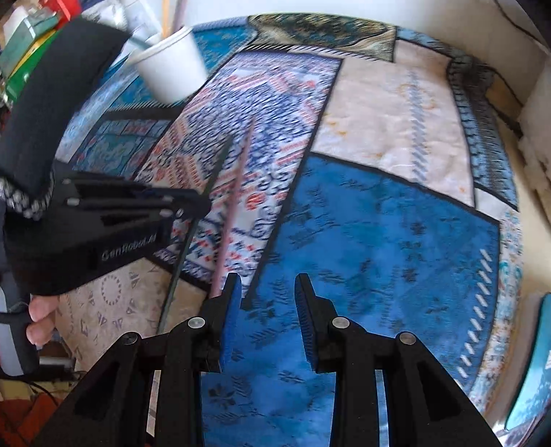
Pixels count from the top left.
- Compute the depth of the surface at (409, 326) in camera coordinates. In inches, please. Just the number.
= 4.9
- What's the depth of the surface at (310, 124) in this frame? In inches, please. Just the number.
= 7.9
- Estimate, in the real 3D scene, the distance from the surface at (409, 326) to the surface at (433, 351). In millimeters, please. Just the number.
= 33
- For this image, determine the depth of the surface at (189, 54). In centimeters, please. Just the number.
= 20.6
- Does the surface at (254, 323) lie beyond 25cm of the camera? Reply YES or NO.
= NO.
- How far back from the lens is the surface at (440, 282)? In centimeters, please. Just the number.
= 13.2
